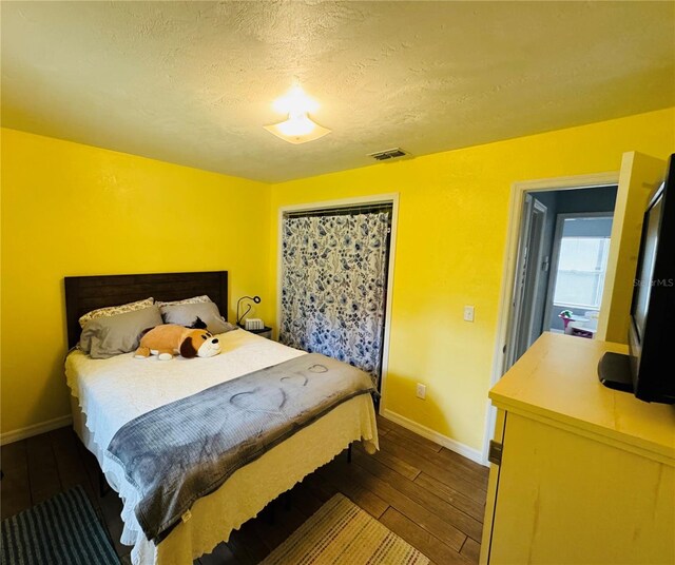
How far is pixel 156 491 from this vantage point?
1.11m

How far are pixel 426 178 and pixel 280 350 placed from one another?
72.4 inches

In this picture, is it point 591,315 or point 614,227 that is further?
point 591,315

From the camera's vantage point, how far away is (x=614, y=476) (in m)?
0.60

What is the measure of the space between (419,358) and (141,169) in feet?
9.65

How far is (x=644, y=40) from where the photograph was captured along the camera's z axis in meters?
1.07

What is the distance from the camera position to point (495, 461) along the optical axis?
74cm

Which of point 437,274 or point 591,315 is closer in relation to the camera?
point 437,274

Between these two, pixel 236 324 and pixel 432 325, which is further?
pixel 236 324

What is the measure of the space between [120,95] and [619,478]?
7.79 ft

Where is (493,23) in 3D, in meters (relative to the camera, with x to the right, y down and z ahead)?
(0.53, -0.88, 1.02)

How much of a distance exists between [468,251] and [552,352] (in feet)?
4.17

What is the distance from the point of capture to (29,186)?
7.11 feet

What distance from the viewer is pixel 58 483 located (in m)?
1.88

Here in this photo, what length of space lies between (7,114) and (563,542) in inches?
125

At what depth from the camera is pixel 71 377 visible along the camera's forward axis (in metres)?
2.14

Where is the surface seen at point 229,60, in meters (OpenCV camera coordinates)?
(-0.45, -0.93, 1.26)

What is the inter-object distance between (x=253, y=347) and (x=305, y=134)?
1.72 m

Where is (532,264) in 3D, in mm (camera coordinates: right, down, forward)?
(1914, -182, 2961)

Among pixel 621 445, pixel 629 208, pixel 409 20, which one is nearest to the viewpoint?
pixel 621 445

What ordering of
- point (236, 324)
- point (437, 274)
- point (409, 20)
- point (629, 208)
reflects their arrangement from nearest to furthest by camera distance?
1. point (409, 20)
2. point (629, 208)
3. point (437, 274)
4. point (236, 324)

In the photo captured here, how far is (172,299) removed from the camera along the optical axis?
2943 mm

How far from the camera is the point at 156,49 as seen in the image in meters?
1.20
